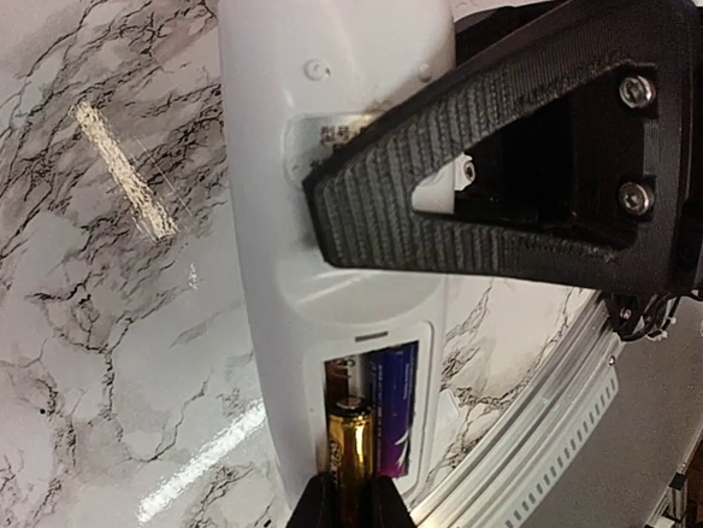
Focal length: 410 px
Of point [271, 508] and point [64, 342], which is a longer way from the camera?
point [271, 508]
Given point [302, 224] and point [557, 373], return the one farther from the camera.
point [557, 373]
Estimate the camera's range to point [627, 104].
0.060m
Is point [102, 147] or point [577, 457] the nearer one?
point [102, 147]
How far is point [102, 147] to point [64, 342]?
0.094m
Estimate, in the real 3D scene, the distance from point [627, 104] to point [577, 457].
0.376m
